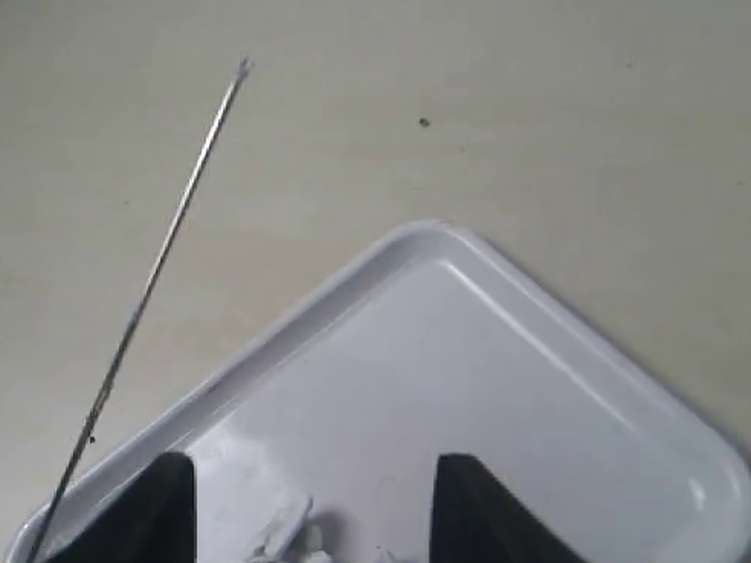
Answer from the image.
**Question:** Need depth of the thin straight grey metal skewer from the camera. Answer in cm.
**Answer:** 47.8cm.

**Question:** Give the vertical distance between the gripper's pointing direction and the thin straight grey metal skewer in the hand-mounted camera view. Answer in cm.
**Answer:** 5.0cm up.

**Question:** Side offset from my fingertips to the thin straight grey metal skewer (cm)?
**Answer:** 4.1cm to the left.

